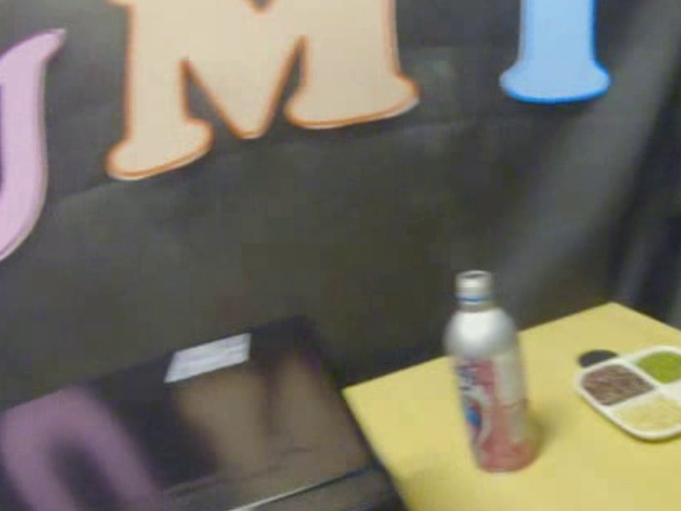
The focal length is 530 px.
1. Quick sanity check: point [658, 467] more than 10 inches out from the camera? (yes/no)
Yes.
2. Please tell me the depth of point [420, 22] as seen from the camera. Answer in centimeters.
Roughly 60.3 centimeters from the viewpoint.
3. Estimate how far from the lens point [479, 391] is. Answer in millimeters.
388 millimeters from the camera.
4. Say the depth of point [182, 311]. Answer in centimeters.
Point [182, 311] sits about 63.2 centimeters away.
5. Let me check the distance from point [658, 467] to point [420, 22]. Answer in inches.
About 24.0 inches, straight-line.
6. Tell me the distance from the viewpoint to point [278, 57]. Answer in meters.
Its depth is about 0.587 meters.
